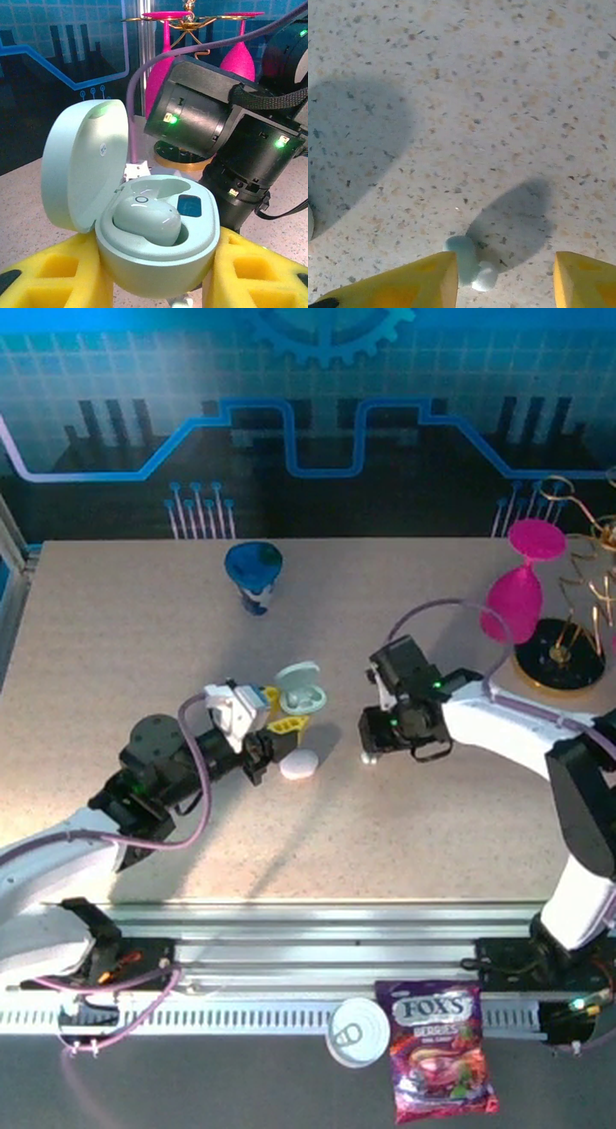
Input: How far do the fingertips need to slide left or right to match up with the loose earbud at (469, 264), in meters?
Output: Left 0.015 m.
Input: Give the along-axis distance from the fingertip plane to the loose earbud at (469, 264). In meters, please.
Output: 0.024 m.
